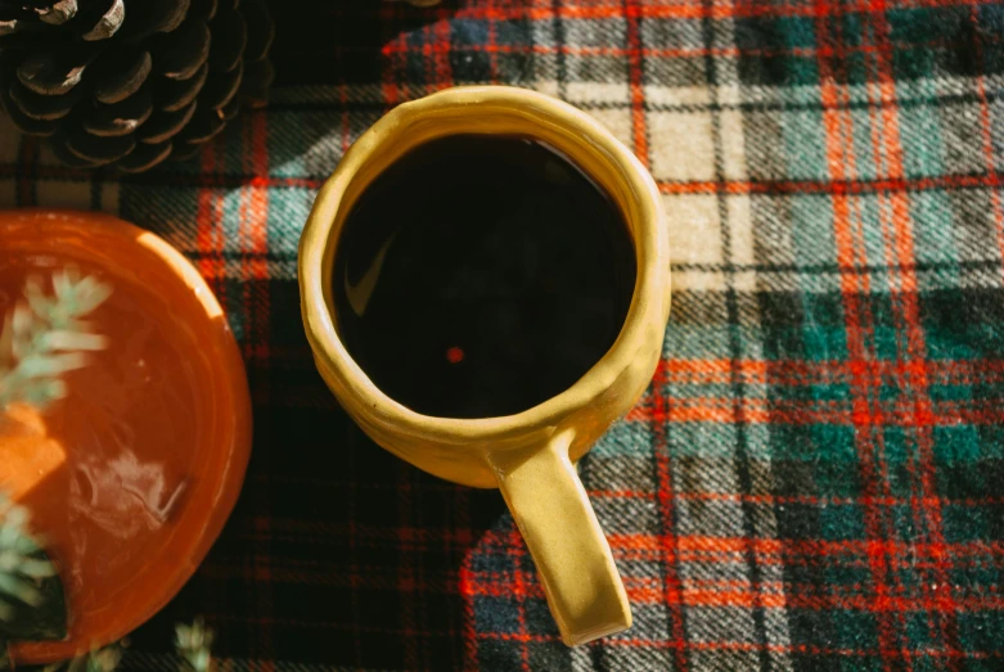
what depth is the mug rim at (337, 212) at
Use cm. ~34.3 centimeters
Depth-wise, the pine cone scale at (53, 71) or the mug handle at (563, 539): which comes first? the mug handle
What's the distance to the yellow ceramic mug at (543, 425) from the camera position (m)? ~0.315 meters
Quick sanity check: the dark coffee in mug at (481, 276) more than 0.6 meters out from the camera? no
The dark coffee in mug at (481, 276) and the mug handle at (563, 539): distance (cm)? ~8.5 centimeters
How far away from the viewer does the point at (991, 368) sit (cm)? ~40.7 centimeters
